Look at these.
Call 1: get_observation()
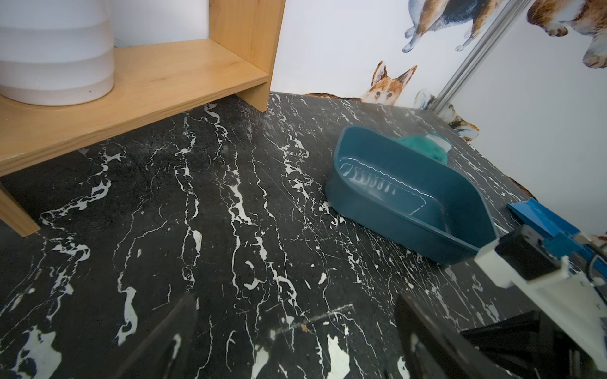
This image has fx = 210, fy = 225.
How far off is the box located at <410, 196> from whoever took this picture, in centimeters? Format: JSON {"value_cm": 39.0}
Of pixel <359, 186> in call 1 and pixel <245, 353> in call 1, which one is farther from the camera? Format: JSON {"value": "pixel <359, 186> in call 1"}
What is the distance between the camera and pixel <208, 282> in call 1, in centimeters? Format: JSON {"value_cm": 21.4}
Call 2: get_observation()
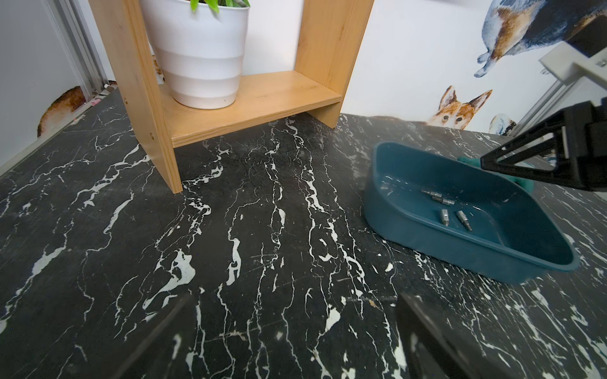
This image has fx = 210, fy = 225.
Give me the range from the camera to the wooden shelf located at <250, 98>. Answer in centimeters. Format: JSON {"value_cm": 36.0}
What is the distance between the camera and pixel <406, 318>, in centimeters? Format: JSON {"value_cm": 9.4}
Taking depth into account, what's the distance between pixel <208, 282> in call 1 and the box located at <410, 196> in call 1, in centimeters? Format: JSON {"value_cm": 35.3}
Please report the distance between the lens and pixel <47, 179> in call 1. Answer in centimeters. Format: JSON {"value_cm": 23.3}
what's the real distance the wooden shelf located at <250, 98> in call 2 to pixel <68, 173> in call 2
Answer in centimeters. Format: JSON {"value_cm": 26.6}
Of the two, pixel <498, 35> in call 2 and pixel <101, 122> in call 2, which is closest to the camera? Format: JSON {"value": "pixel <101, 122> in call 2"}
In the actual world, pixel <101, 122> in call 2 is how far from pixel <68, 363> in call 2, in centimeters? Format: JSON {"value_cm": 34.8}
